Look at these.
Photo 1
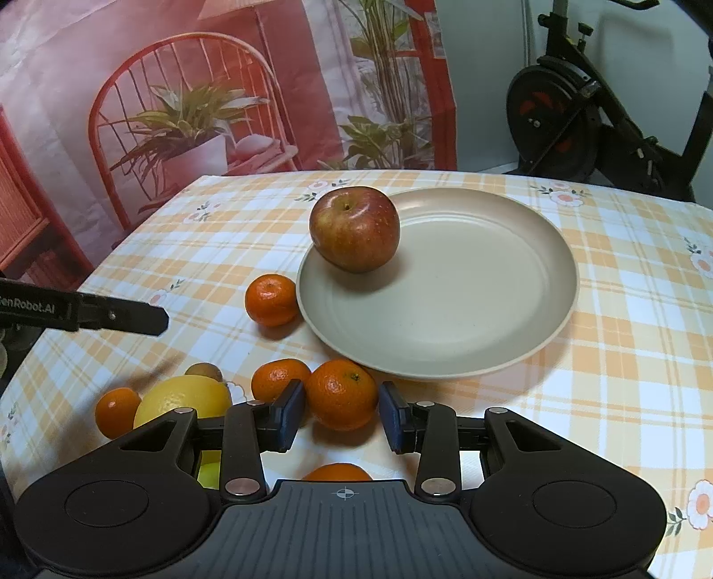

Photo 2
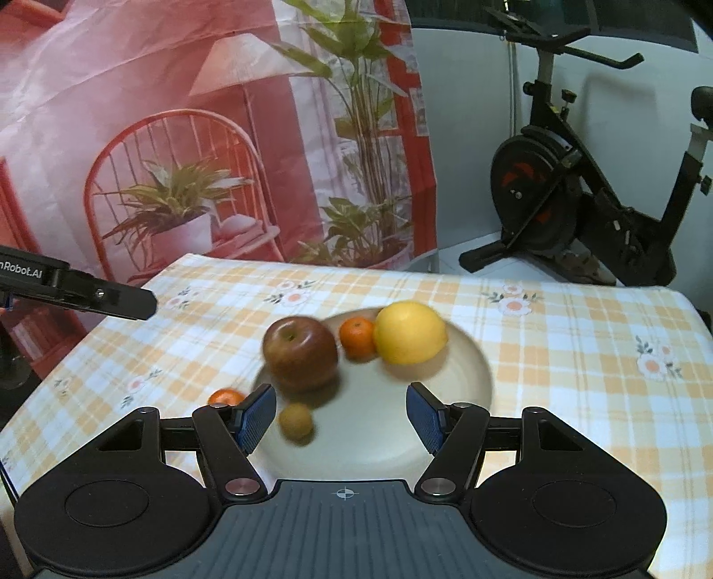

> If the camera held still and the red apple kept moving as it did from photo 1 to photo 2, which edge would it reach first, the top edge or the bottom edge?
The bottom edge
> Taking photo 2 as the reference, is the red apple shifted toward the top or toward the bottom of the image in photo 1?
Toward the top
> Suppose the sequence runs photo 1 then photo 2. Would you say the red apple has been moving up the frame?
No
